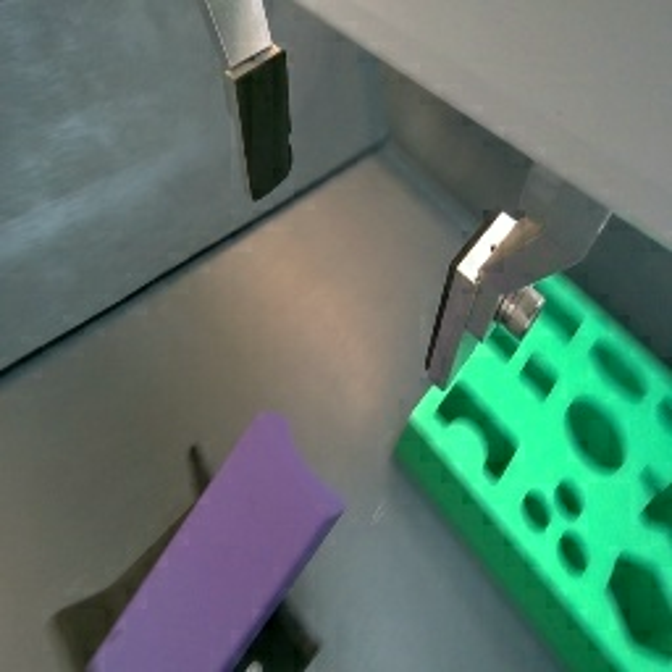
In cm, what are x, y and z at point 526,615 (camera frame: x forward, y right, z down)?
(31.6, 15.4, 16.4)

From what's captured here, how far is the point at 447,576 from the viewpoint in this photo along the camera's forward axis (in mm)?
325

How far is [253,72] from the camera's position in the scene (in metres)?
0.137

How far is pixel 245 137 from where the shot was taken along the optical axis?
145 mm

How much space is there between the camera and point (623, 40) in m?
0.063

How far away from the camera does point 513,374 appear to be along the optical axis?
36.5cm

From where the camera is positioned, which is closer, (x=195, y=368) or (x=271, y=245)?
(x=195, y=368)

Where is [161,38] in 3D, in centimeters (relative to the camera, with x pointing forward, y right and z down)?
(40.2, -16.5, -22.2)

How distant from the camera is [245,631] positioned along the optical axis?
0.210 meters

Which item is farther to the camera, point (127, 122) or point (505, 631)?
point (127, 122)

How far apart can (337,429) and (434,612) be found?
13.4 cm

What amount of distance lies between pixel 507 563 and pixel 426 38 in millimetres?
310

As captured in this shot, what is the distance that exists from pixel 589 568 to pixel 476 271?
0.275 metres

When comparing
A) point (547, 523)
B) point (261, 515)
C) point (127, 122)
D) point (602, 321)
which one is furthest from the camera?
point (602, 321)

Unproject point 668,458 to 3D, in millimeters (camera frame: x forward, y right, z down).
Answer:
(350, 293, 79)

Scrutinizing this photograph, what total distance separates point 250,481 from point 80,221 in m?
0.267

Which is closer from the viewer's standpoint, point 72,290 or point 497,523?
point 497,523

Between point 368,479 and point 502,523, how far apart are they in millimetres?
108

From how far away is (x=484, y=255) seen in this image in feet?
0.363

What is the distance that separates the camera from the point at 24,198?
1.115 ft

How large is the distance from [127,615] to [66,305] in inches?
8.72

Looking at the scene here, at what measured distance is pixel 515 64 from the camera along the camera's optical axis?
7.4cm

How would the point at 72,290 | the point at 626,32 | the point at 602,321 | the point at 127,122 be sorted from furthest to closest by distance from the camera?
the point at 602,321 → the point at 127,122 → the point at 72,290 → the point at 626,32
